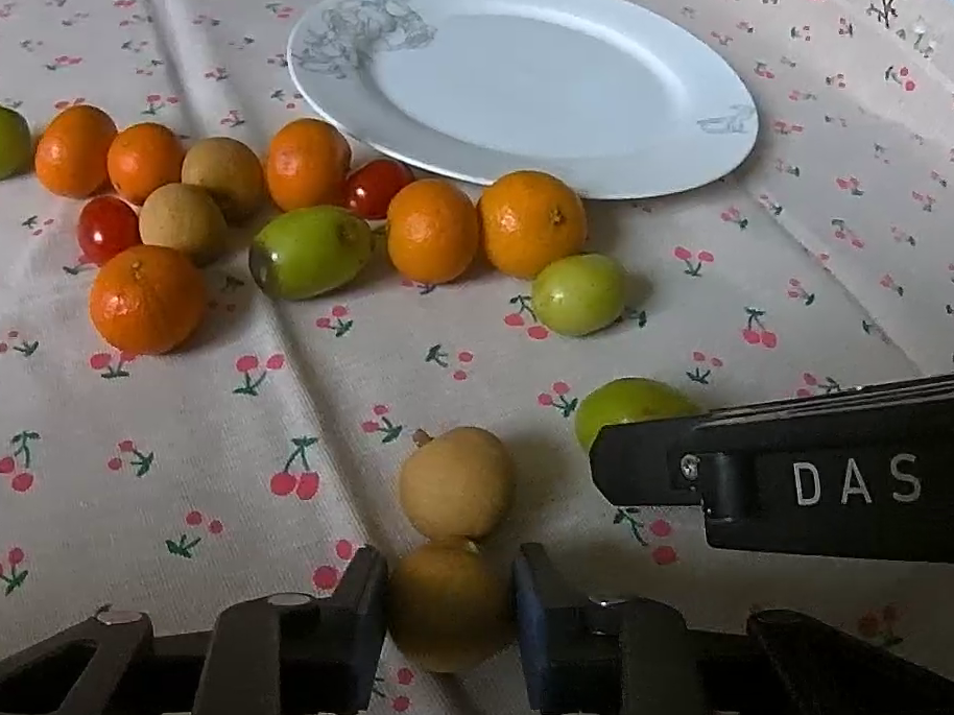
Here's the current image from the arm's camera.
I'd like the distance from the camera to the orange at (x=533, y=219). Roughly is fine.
223 mm

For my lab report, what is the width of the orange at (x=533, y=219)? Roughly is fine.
32 mm

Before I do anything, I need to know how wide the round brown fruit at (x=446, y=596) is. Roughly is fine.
23 mm

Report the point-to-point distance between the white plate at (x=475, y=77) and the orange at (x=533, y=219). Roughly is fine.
123 mm

